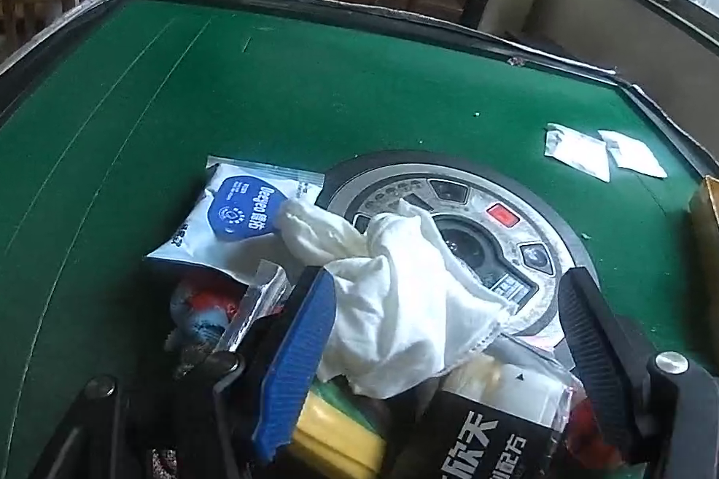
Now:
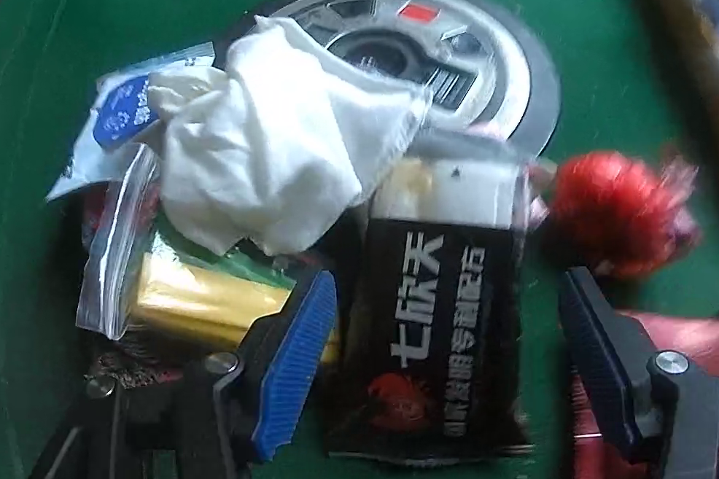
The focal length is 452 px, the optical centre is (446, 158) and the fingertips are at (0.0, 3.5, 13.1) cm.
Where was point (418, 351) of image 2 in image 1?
out of view
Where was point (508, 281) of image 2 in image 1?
[537, 467]
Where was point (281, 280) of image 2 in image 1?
[353, 412]
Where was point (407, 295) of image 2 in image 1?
[456, 456]
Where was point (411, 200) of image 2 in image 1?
[479, 388]
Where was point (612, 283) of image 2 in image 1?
out of view
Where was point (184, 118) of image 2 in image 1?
[336, 270]
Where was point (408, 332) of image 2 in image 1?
out of view
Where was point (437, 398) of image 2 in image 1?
out of view
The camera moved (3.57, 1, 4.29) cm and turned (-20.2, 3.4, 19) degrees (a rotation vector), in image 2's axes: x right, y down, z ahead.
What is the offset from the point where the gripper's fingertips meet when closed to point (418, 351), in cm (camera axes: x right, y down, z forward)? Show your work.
In image 1: out of view, so can't triangulate
Estimated depth ~ 13.0 cm
Right of the camera ~ -0.8 cm
Down from the camera ~ 5.9 cm
From the fingertips = (right, down, depth) - fingertips = (-0.8, 5.9, 13.0) - (0.0, 3.5, 13.1) = (-0.8, 2.4, -0.1) cm
Between the fingers? no
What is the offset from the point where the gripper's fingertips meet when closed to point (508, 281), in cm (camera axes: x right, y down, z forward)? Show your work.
In image 1: (537, 467)
Lens distortion: too large to triangulate
Estimated depth ~ 13.7 cm
Right of the camera ~ 2.0 cm
Down from the camera ~ 3.9 cm
From the fingertips = (right, down, depth) - fingertips = (2.0, 3.9, 13.7) - (0.0, 3.5, 13.1) = (2.0, 0.4, 0.6) cm
Between the fingers? maybe
